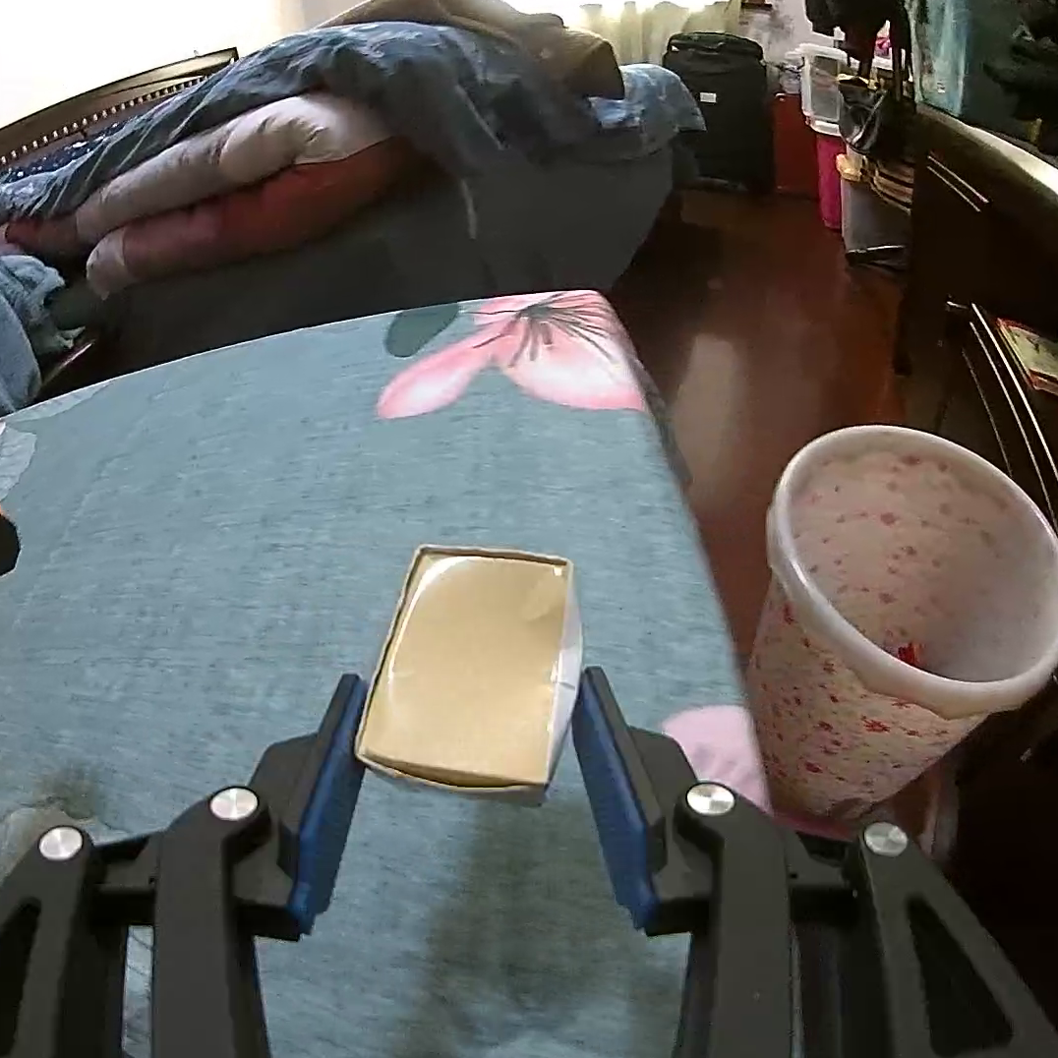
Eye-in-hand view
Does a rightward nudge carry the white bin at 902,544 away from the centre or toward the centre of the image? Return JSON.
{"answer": "away from the centre"}
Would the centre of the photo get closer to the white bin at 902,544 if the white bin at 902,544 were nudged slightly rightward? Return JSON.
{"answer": "no"}
